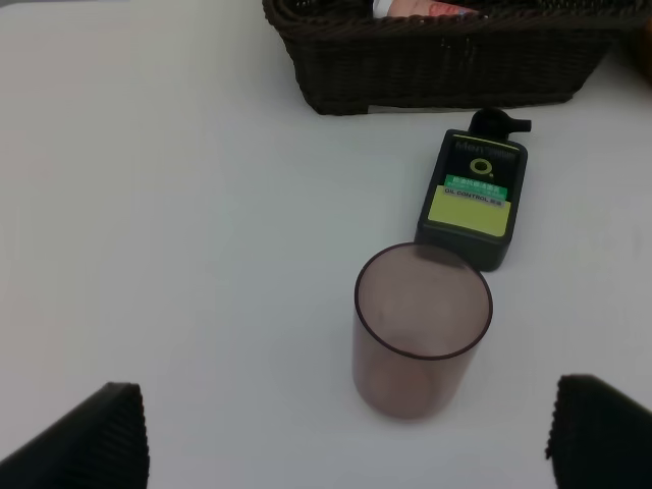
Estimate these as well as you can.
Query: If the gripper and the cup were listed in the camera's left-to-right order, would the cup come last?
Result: yes
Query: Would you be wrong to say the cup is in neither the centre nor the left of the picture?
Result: no
